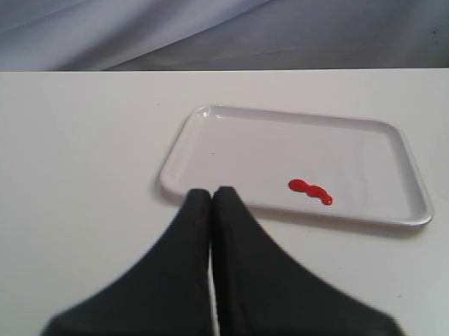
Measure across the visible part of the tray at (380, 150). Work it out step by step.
Actual size ≈ 26.7 cm
Opposite edges: (174, 143), (420, 179)
Apparent size = sqrt((420 - 174)^2 + (179 - 143)^2) = 249 px
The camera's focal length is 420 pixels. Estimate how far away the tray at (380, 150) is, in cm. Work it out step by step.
Distance = focal length * actual size / apparent size = 420 * 26.7 / 249 = 45.0 cm
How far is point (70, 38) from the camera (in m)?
1.083
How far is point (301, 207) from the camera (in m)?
0.399
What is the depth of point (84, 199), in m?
0.427
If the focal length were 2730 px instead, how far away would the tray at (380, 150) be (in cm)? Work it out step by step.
Distance = focal length * actual size / apparent size = 2730 * 26.7 / 249 = 292.7 cm
